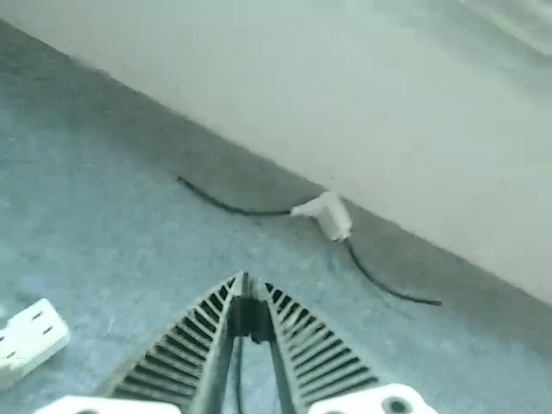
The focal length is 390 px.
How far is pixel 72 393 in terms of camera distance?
24.0 cm

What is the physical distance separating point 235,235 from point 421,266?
22.8cm

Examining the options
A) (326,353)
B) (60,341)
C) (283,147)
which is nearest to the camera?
(326,353)

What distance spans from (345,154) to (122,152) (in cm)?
23.6

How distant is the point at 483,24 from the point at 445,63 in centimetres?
4.1

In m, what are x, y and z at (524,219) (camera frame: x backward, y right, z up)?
(-0.436, 0.265, -0.013)

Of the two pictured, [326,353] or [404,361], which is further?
[404,361]

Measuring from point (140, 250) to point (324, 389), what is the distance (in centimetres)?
27.5

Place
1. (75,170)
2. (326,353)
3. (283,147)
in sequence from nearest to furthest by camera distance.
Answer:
(326,353)
(75,170)
(283,147)

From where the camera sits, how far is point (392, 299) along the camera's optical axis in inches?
16.01

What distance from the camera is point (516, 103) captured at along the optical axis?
35.5cm

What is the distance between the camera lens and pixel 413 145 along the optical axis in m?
0.413

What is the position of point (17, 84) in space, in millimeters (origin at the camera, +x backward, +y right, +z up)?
(-370, -256, 117)

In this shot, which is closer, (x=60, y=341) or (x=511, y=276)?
(x=60, y=341)

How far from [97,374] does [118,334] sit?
0.095 feet

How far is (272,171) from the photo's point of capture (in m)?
0.455

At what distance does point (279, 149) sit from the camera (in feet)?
1.524

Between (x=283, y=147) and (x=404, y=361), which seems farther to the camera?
(x=283, y=147)

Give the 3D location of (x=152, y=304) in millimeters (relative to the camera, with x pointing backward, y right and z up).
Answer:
(-296, -102, -73)

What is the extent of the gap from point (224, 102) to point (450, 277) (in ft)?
1.109

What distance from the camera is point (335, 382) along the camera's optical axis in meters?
0.076

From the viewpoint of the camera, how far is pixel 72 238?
0.301 meters

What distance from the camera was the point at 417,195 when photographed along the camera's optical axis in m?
0.455
